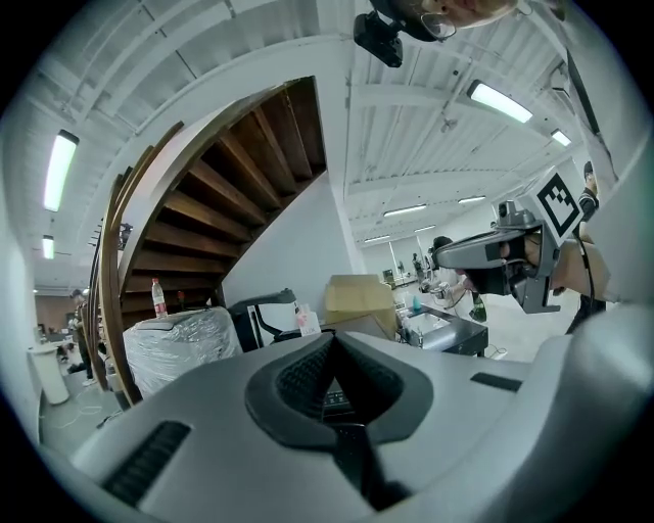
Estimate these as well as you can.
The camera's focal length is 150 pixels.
Question: Camera-to-point at <425, 178> range, in m?
Answer: The distance between the lens and the point at <425, 178> is 2.54 m.

Question: Looking at this photo, is the point at <408, 202> or the point at <216, 350> farther from where the picture was taken?
Answer: Seen from the camera, of the point at <408, 202> and the point at <216, 350> the further one is the point at <408, 202>.

Question: Which object lies further away from the lens, the point at <221, 266> or the point at <196, 170>?
Answer: As for the point at <221, 266> and the point at <196, 170>, the farther away is the point at <221, 266>.

Question: Range to the point at <340, 207>, in m?
Answer: The estimated depth of the point at <340, 207> from the camera is 2.17 m.

Question: Distance from the point at <408, 202> to the point at <425, 178>, in m?
Answer: The distance separating the point at <425, 178> and the point at <408, 202> is roughly 1.20 m.

Question: What distance is the point at <336, 231> from the camera at, in m?
Answer: In camera coordinates, the point at <336, 231> has a depth of 1.90 m.

Question: Taking depth into account, what's the distance between the point at <221, 266> and the point at <216, 350>, in m?
Answer: The distance of the point at <221, 266> from the point at <216, 350> is about 1.35 m.

